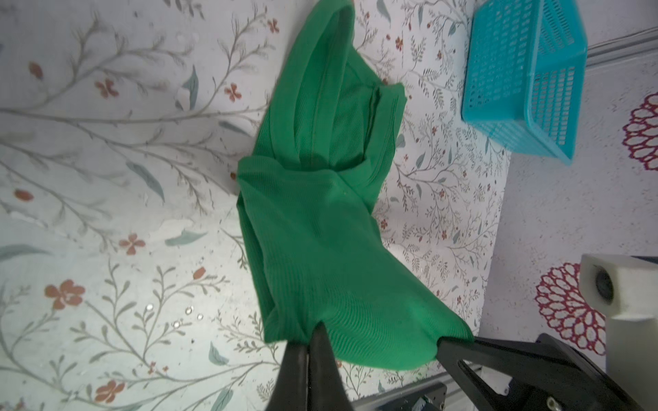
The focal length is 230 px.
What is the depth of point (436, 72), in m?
0.376
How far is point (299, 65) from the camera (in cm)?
22.2
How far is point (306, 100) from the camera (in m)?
0.234
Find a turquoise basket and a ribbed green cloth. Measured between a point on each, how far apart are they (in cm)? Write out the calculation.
Turquoise basket: pixel (528, 40), depth ≈ 33.2 cm
Ribbed green cloth: pixel (337, 107), depth ≈ 25.8 cm
Difference in the image plane ≈ 31.1 cm
Depth difference = 33.2 − 25.8 = 7.4 cm
Total distance = √(difference in the image plane² + depth difference²) = √(31.1² + 7.4²) = 32.0 cm
